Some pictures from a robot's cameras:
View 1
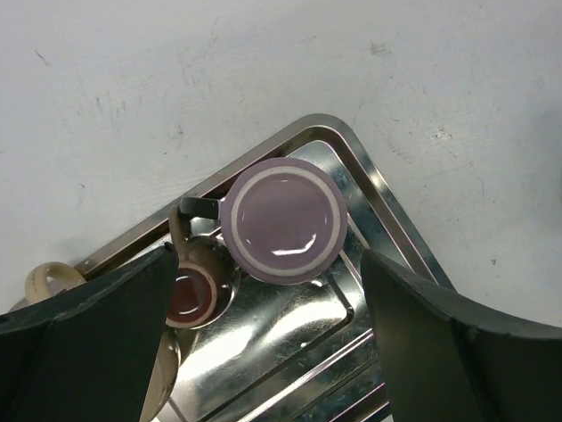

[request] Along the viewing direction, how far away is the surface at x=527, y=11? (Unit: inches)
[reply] 13.1
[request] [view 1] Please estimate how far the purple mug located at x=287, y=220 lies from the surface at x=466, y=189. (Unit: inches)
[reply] 7.8
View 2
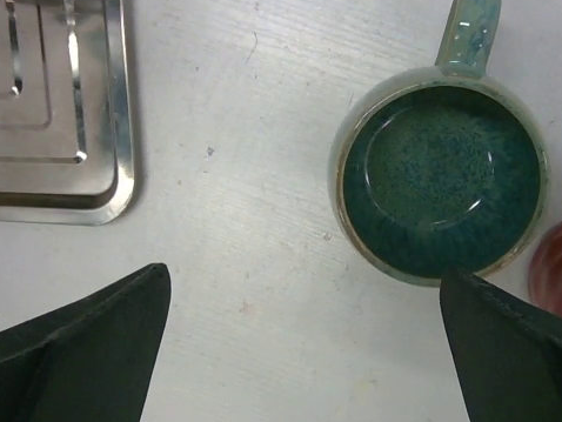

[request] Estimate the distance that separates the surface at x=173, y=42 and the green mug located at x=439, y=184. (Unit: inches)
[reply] 7.3
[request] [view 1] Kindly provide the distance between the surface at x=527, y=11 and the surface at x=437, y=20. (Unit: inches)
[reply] 3.5
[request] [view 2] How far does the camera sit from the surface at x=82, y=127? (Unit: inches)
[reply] 12.6
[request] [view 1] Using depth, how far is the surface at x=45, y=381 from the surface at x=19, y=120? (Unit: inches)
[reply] 12.2
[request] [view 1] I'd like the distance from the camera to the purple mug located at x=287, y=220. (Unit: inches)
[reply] 8.8
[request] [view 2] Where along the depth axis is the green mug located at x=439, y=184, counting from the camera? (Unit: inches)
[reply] 10.4
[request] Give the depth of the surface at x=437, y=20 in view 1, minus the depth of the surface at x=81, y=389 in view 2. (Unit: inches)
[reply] 9.1
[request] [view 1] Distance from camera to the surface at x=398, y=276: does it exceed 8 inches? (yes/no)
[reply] no
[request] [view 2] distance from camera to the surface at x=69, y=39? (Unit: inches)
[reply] 12.2
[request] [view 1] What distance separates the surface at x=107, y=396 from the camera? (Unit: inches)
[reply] 3.6
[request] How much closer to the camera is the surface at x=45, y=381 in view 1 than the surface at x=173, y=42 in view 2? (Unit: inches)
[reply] 9.0
